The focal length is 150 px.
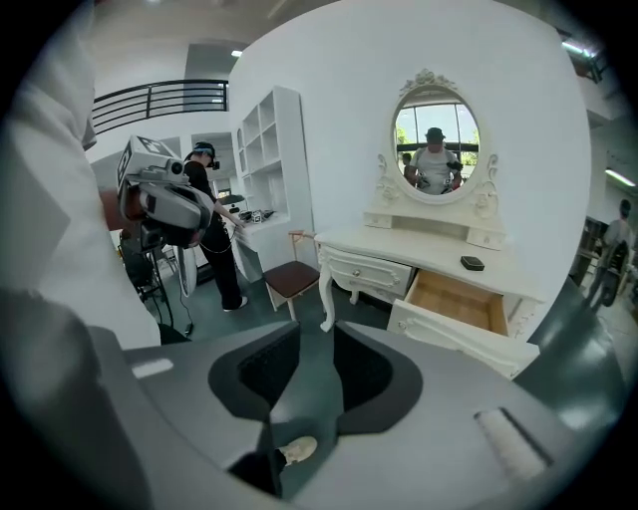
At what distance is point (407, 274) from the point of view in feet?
1.719

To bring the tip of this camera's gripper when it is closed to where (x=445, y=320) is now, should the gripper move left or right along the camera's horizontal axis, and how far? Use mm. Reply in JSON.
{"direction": "right", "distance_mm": 315}

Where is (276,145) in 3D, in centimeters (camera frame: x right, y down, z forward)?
(-44.1, -110.1, 133.1)

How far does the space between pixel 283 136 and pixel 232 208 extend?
5.305 ft

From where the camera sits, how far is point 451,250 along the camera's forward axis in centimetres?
52.4

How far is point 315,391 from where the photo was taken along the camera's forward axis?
29.39 inches

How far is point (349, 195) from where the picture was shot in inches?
44.32

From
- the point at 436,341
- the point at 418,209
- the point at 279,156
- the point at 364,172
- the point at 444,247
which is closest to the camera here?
the point at 436,341

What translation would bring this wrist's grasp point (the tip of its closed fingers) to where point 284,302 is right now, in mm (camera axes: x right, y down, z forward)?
(-363, 472, 1423)

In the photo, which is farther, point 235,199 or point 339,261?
point 235,199

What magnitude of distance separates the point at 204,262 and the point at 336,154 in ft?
7.739

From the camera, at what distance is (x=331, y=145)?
3.478 ft

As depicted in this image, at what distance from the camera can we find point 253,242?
1.172 m

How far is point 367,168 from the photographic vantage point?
3.063ft

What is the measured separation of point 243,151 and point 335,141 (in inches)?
50.42

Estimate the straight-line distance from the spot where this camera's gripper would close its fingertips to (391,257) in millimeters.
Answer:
545

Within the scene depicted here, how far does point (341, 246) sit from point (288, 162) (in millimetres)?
971

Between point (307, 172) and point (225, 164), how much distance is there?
9.072 feet

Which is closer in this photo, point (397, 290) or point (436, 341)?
point (436, 341)

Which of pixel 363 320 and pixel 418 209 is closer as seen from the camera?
pixel 418 209

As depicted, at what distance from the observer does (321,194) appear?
4.400 feet

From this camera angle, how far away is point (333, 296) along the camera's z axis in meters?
1.557

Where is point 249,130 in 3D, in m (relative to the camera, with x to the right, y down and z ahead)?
(-0.841, -1.470, 1.428)

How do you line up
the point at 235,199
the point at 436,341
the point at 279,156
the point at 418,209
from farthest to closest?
the point at 235,199 → the point at 279,156 → the point at 418,209 → the point at 436,341

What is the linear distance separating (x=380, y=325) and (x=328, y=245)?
0.893 meters

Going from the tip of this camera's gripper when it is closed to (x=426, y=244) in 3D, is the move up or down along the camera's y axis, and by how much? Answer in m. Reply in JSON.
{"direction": "up", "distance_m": 0.091}

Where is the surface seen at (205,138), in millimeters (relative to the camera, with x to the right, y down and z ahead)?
(-2370, -2378, 2243)
